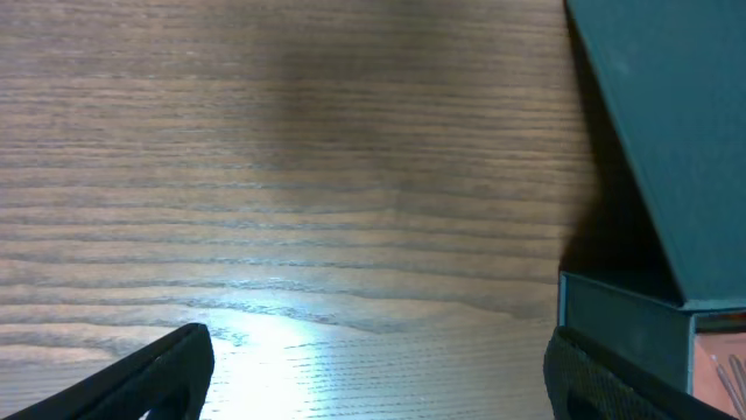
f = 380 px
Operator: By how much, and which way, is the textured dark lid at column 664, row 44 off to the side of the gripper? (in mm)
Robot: 161 mm right.
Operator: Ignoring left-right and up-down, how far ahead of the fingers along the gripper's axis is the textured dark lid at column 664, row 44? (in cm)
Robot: Around 15.7 cm.
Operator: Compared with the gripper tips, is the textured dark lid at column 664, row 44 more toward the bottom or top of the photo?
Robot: Top.
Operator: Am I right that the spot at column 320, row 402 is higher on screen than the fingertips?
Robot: No.
